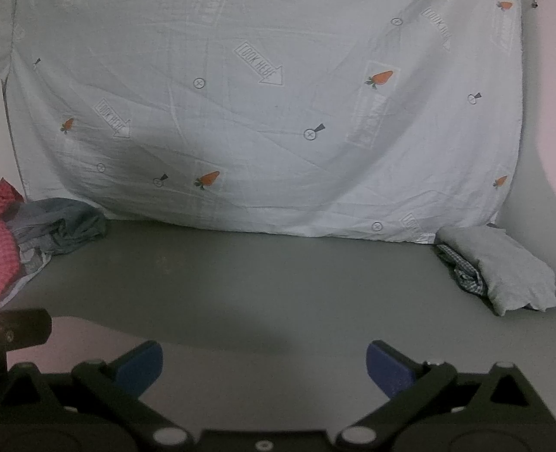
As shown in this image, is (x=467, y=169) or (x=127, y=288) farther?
(x=467, y=169)

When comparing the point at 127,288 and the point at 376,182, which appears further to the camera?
the point at 376,182

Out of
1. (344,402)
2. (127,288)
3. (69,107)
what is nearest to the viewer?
(344,402)

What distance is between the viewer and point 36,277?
1.989 feet

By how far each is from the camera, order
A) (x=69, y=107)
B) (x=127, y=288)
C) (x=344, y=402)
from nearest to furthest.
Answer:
(x=344, y=402)
(x=127, y=288)
(x=69, y=107)

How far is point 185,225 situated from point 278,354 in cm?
51.3

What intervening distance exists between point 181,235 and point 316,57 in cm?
58.4

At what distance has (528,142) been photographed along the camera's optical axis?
74.8 cm

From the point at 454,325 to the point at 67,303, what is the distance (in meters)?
0.783

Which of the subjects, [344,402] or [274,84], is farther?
[274,84]

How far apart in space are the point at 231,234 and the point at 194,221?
0.356 ft

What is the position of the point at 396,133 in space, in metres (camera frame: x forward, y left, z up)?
(0.747, -0.296, 0.238)

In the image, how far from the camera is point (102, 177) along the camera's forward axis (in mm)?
825

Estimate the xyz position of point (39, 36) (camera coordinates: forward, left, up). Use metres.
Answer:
(0.671, 0.730, 0.632)

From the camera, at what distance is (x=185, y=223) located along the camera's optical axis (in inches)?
34.01

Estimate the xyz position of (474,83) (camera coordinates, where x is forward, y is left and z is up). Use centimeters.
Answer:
(69.6, -53.1, 40.4)

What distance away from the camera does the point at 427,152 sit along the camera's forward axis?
0.765 meters

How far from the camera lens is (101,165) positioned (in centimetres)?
81.0

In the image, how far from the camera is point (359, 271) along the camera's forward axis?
2.381 ft

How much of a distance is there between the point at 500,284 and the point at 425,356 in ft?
0.946

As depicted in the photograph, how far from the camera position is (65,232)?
723mm

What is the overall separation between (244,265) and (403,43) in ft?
2.235

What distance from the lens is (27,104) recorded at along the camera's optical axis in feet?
2.486
